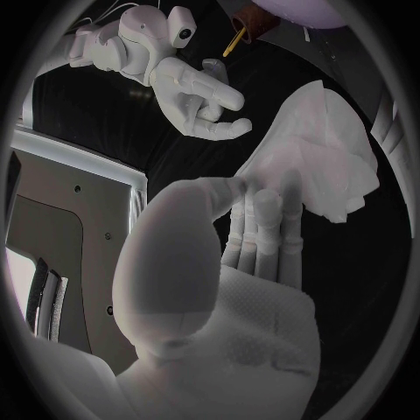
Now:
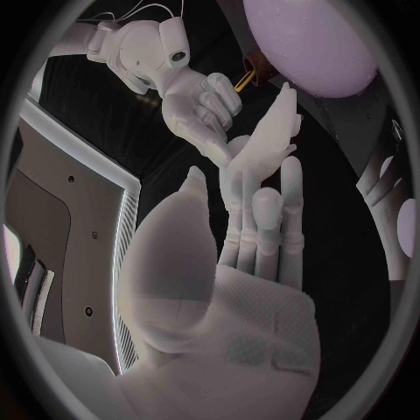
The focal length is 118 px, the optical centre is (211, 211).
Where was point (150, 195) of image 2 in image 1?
[157, 186]
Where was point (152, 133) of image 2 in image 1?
[151, 124]
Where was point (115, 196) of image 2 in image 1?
[123, 194]
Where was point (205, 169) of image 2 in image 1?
[208, 146]
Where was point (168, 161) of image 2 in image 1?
[171, 148]
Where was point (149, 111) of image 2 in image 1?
[144, 103]
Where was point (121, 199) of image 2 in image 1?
[129, 196]
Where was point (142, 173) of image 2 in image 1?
[146, 166]
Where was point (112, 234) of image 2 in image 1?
[125, 231]
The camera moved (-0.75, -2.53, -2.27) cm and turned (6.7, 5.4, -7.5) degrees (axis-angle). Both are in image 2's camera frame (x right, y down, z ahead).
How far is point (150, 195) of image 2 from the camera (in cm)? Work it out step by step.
Match in image 1: (157, 186)
Lens distortion: too large to triangulate
Depth ~ 116.3 cm
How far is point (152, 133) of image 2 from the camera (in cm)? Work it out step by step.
Match in image 1: (151, 124)
Lens distortion: too large to triangulate
Depth ~ 100.8 cm
